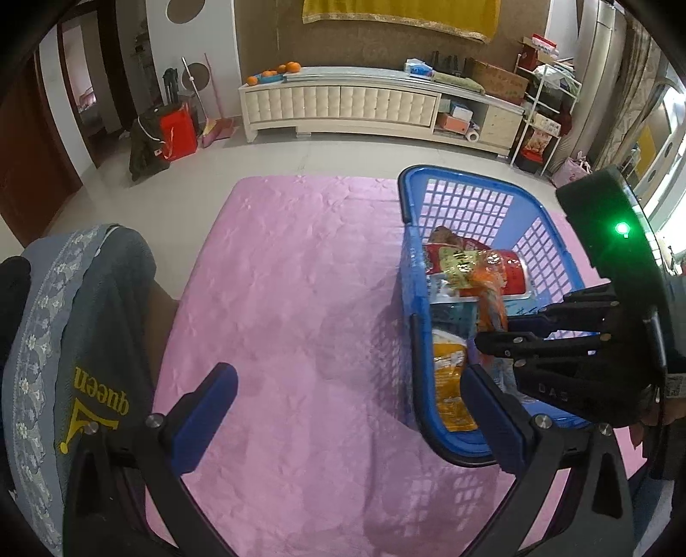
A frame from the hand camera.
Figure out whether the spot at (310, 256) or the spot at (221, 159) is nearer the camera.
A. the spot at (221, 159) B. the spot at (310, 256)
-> B.
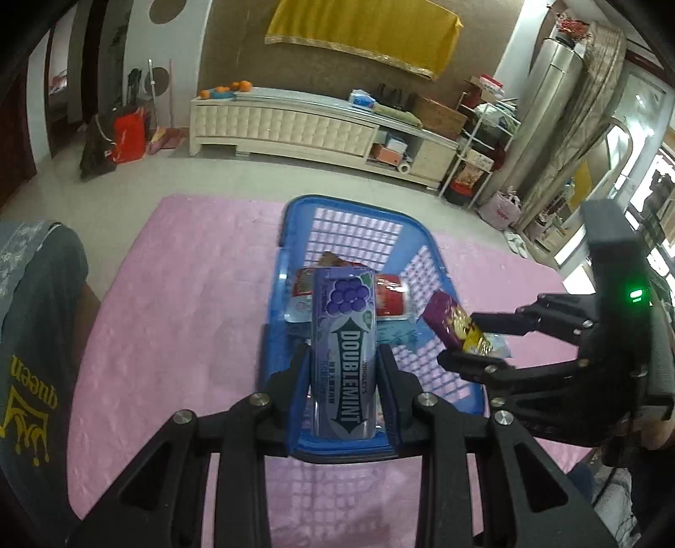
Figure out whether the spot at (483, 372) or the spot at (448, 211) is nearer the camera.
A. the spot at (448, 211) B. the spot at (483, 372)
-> B.
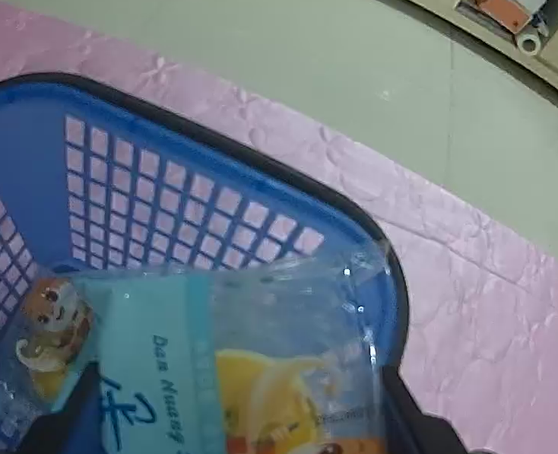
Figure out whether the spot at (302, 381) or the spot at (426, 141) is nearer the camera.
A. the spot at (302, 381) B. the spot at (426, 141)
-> A.
